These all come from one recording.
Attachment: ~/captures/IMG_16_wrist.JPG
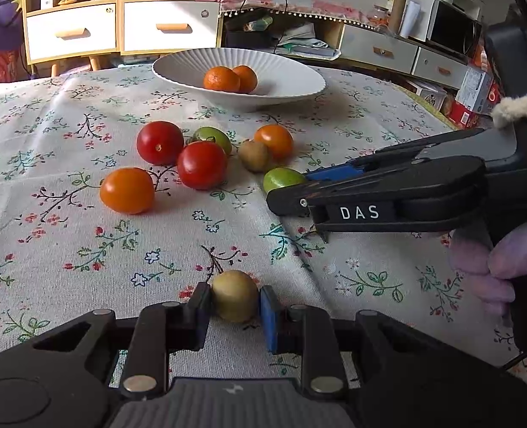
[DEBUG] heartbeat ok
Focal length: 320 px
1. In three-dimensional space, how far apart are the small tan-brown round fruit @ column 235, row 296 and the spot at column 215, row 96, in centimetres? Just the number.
21.8
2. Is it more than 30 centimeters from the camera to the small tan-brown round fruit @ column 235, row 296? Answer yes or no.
no
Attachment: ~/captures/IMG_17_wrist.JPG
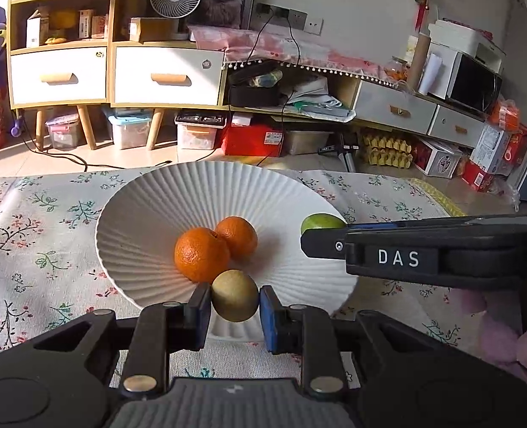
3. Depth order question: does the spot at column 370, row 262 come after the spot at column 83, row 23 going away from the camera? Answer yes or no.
no
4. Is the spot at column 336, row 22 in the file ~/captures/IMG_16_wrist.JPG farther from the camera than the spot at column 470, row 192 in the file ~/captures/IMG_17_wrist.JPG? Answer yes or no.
no
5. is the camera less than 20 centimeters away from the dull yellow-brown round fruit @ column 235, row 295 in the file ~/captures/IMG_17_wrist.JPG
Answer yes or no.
yes
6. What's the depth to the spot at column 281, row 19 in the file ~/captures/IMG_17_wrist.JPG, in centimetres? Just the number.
112.0
